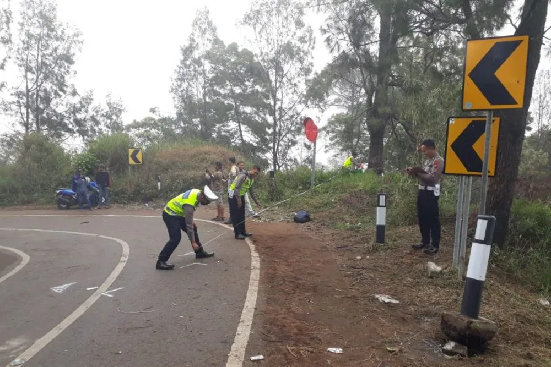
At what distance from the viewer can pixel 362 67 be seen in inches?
389

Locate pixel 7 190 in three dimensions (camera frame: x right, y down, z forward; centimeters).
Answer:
(-1350, 33, 1994)

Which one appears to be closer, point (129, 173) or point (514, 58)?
point (514, 58)

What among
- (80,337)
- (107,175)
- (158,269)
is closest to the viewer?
(80,337)

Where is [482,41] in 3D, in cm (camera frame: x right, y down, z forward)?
(229, -157, 436)

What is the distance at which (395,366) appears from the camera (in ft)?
11.3

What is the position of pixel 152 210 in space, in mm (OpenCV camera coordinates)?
(-5208, 1147, 16781)

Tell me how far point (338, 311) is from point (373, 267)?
2.01 metres

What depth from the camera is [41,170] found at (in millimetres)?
20484

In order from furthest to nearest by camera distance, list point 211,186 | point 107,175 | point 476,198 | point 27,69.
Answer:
point 27,69 → point 107,175 → point 211,186 → point 476,198

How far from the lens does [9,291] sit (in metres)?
5.96

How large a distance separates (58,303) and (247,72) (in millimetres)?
31000

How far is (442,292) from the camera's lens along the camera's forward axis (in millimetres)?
5078

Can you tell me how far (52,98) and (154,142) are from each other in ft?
46.8

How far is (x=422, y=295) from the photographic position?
5.14m

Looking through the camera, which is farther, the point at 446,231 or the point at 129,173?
the point at 129,173

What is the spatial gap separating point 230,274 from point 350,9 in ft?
21.3

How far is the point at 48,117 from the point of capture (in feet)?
106

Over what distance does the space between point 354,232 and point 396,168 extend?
8.93 m

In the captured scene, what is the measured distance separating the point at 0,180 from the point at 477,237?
22894mm

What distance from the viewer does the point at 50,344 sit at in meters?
4.05

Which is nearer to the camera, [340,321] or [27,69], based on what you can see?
[340,321]

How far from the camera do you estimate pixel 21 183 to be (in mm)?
20000
